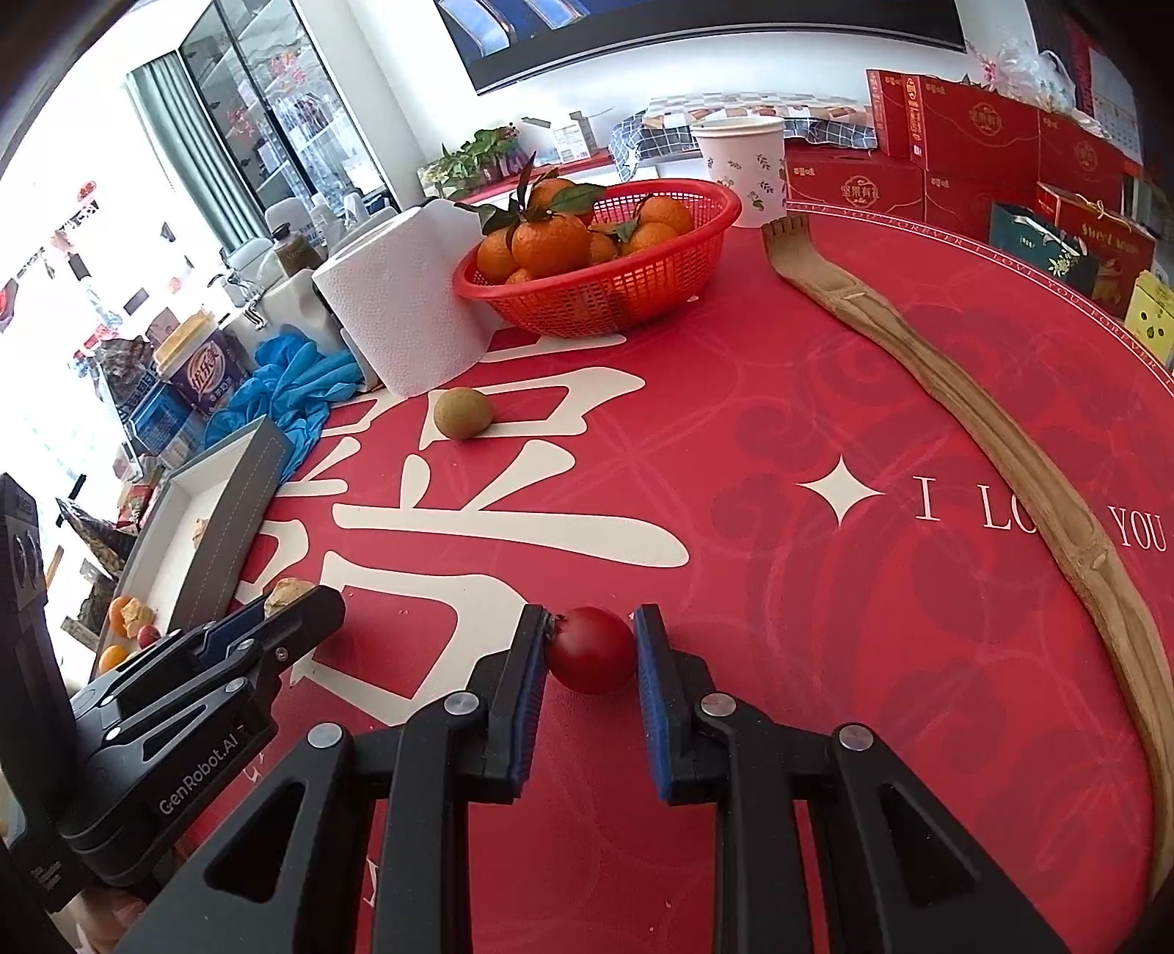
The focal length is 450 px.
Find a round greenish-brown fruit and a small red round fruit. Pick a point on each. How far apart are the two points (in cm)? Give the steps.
Round greenish-brown fruit: at (463, 413), depth ≈ 19.7 cm
Small red round fruit: at (591, 650), depth ≈ 10.7 cm
Offset in the image plane ≈ 9.6 cm
Depth offset = 19.7 - 10.7 = 9.0 cm
Straight-line distance = √(offset in the image plane² + depth offset²) = √(9.6² + 9.0²) = 13.2 cm
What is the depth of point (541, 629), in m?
0.11
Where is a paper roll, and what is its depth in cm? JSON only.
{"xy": [400, 309], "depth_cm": 21.6}
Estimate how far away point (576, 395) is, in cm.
20.6
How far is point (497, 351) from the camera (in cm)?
26.0
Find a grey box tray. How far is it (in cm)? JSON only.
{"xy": [221, 529], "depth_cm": 20.2}
